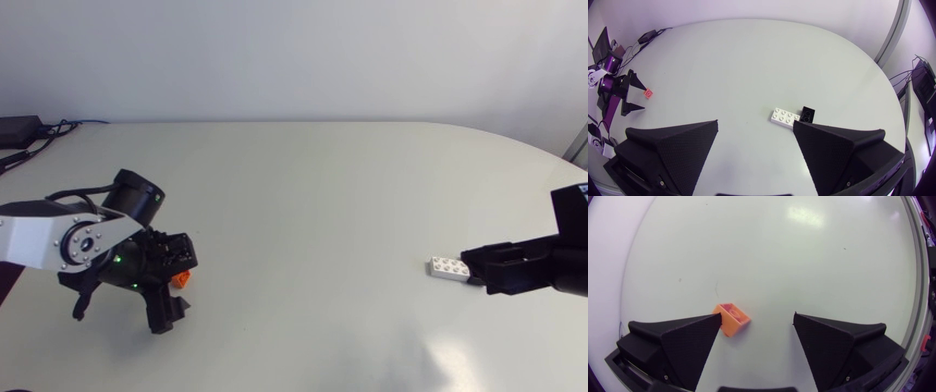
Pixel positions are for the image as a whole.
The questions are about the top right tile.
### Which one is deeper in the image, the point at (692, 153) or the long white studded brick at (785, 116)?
the long white studded brick at (785, 116)

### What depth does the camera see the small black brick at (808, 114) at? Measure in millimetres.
272 mm

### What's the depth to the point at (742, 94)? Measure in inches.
13.3 in

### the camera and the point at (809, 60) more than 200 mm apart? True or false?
true

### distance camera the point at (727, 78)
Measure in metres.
0.374 m

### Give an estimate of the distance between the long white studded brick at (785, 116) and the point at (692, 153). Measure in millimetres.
232 mm

